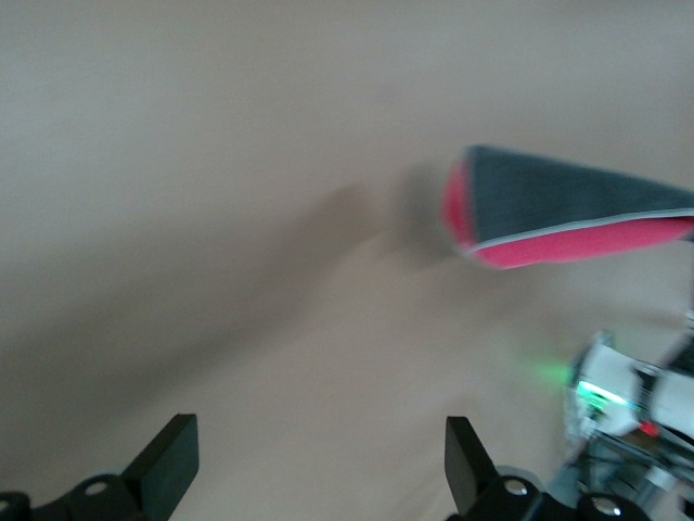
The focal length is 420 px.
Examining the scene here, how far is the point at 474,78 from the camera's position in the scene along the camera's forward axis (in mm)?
613

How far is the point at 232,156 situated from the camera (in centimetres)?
43.1

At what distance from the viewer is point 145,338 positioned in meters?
0.410

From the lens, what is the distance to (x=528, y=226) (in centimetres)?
40.4

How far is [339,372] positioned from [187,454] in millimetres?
424

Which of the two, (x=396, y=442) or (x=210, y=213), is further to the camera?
(x=396, y=442)

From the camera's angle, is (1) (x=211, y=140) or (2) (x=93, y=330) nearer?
(2) (x=93, y=330)

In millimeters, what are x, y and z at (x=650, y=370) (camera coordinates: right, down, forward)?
(623, 219, 866)

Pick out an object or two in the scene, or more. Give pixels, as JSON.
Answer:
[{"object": "towel", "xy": [565, 205]}]

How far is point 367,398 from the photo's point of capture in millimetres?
590

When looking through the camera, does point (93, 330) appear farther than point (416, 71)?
No

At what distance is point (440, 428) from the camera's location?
0.694 metres

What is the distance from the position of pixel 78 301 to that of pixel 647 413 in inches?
40.09

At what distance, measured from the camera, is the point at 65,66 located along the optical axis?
342 millimetres

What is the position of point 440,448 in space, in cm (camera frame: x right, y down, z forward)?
(15.2, 30.9, 70.5)

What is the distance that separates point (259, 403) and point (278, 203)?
0.767 feet

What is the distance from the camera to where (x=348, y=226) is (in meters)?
0.527

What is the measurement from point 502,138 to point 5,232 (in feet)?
2.117
